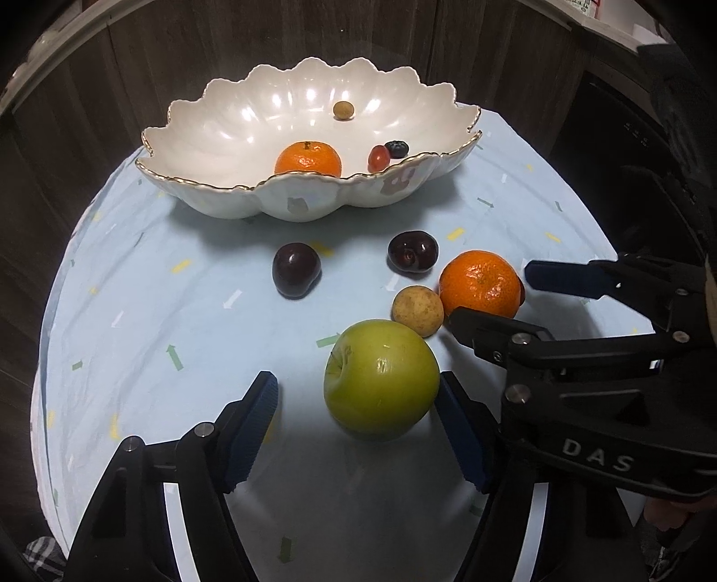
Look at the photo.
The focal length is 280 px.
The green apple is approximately 45 mm in width.
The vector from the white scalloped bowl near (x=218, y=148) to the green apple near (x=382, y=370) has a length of 264 mm.
